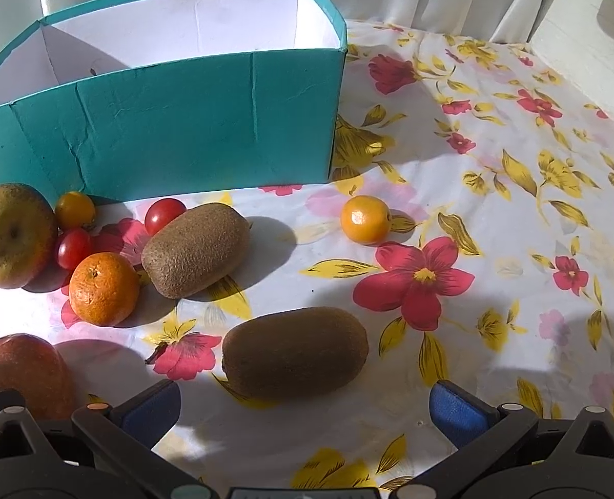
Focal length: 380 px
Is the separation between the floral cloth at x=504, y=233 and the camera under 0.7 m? yes
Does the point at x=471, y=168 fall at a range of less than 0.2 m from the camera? no
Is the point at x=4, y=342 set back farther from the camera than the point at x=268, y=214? no
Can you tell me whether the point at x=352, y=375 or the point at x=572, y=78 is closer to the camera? point at x=352, y=375
